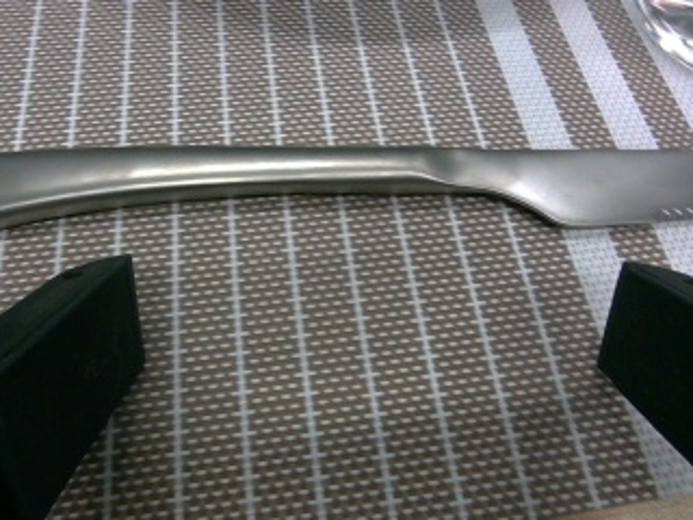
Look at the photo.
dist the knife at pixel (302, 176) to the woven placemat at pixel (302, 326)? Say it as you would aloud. three centimetres
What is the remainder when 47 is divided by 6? 5
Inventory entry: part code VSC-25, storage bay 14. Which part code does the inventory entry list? VSC-25
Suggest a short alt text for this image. Metal knife between two dark gripper fingers
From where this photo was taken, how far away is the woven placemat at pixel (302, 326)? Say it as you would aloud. ten centimetres
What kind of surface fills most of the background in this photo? A woven, striped mat
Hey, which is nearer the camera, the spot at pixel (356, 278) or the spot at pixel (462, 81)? the spot at pixel (356, 278)
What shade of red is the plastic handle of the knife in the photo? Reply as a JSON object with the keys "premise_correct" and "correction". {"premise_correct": false, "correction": "The knife's handle is silver-coloured metal, not red plastic."}
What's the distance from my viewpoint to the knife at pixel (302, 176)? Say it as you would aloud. eleven centimetres
